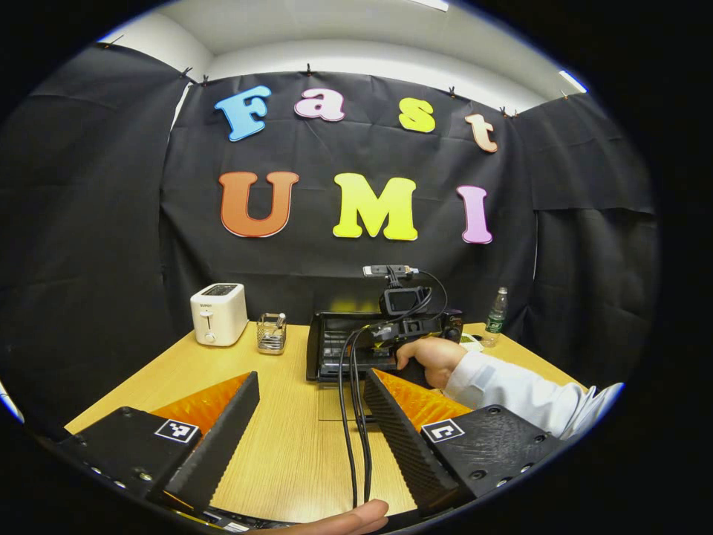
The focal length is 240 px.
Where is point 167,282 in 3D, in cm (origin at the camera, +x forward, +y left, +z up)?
(70.7, 72.8, -6.5)

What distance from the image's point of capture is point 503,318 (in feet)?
1.98

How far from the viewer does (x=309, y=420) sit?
32.5 centimetres

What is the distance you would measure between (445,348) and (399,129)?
98.2cm

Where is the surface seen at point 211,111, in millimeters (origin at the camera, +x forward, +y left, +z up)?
(653, 571, 777)

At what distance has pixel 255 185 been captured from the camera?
774 millimetres

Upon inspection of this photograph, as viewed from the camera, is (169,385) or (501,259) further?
(501,259)

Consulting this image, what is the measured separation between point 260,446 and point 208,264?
2.443ft

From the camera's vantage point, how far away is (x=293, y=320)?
0.85m

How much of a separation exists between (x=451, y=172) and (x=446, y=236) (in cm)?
32.4

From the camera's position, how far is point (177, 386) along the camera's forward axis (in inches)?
12.31

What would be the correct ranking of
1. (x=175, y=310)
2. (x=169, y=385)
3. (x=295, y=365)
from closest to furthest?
(x=169, y=385), (x=295, y=365), (x=175, y=310)

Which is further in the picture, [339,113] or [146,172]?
[339,113]

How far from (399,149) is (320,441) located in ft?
3.56

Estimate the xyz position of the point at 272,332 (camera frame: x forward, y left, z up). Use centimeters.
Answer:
(55.4, 21.0, -18.9)

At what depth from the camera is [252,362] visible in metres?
0.48

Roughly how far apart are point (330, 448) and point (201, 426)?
1.004 ft

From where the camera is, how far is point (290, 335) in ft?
2.18

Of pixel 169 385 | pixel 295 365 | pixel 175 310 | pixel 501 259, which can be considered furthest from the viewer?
pixel 501 259

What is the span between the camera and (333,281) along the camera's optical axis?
0.86 meters

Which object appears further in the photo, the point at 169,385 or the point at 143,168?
the point at 143,168

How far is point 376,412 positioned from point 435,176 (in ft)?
3.28

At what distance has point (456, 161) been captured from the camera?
89.2 centimetres
